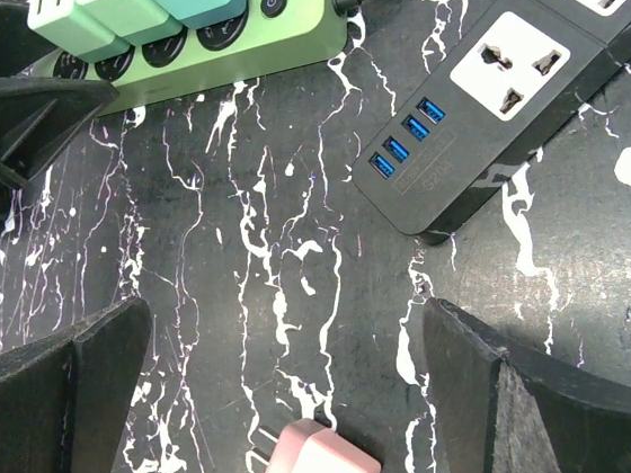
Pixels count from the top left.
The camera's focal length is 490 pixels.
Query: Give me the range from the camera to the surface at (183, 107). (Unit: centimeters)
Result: around 32.9 cm
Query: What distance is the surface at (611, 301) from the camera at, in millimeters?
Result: around 198 mm
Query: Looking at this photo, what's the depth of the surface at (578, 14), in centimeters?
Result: around 18.7 cm
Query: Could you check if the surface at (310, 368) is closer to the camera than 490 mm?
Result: yes
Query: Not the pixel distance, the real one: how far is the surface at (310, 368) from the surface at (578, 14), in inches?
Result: around 7.7 in
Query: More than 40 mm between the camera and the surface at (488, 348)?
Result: yes
